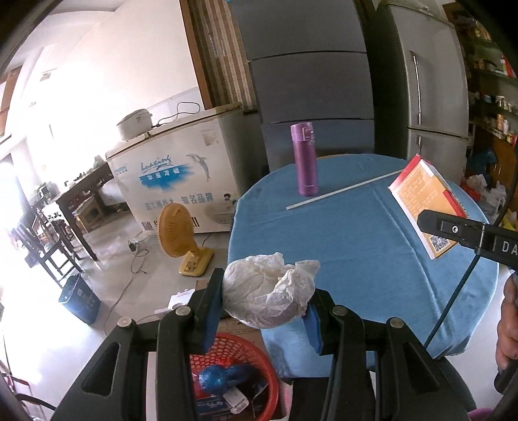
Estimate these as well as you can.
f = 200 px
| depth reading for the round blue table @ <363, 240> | 16 inches |
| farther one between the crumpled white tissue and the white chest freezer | the white chest freezer |
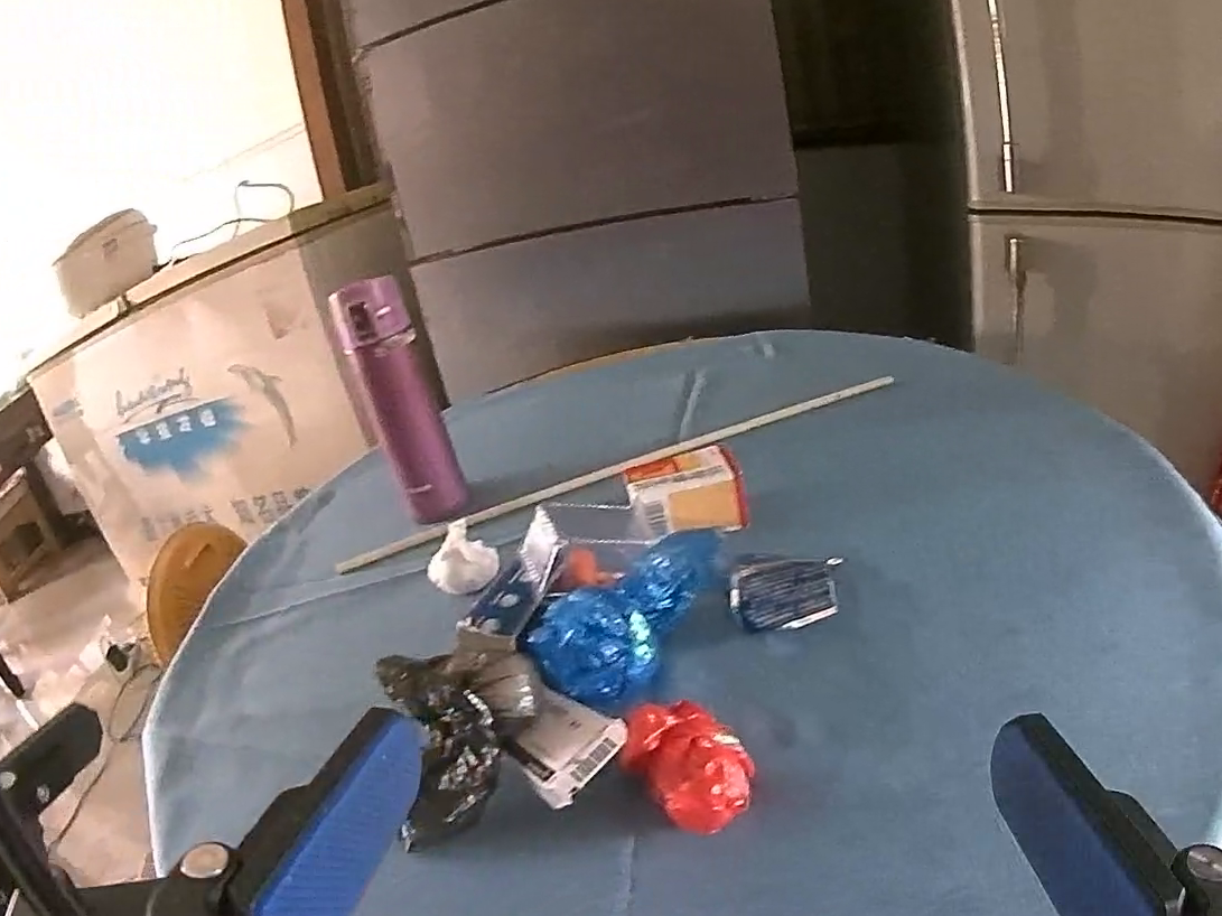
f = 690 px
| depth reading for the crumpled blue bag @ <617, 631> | 14 inches |
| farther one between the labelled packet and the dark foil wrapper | the dark foil wrapper |
